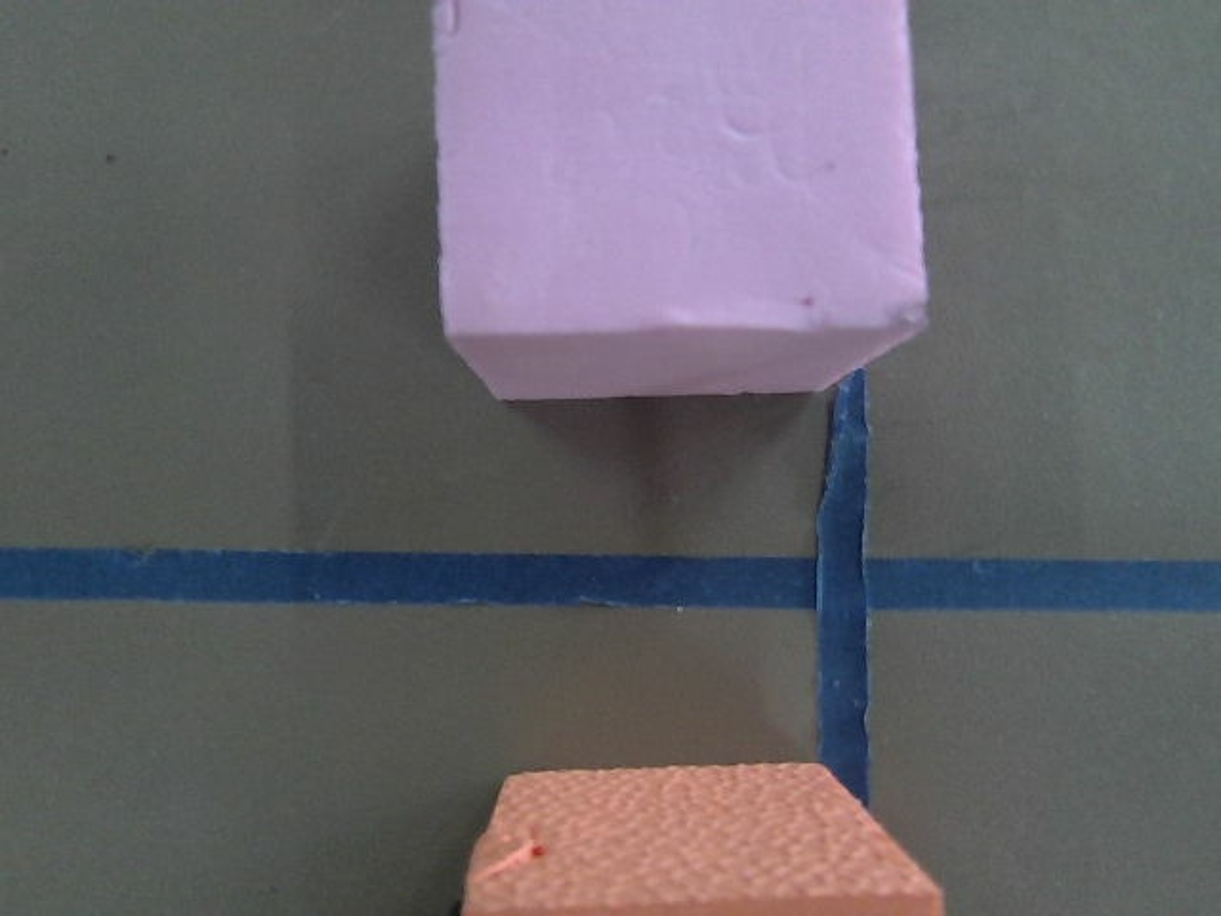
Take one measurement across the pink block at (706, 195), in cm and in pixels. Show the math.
True span ≈ 6.2 cm
Edge pixels: (439, 201), (918, 191)
Apparent span = √((918 - 439)² + (201 - 191)²) = 479 px
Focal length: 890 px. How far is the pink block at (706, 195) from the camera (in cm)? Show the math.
Depth = focal length · true span / apparent span = 890 · 6.2 / 479 = 11.5 cm
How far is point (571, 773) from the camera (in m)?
0.166
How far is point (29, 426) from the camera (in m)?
0.170
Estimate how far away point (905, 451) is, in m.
0.173
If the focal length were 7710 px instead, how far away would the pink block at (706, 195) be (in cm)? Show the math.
Depth = focal length · true span / apparent span = 7710 · 6.2 / 479 = 99.8 cm
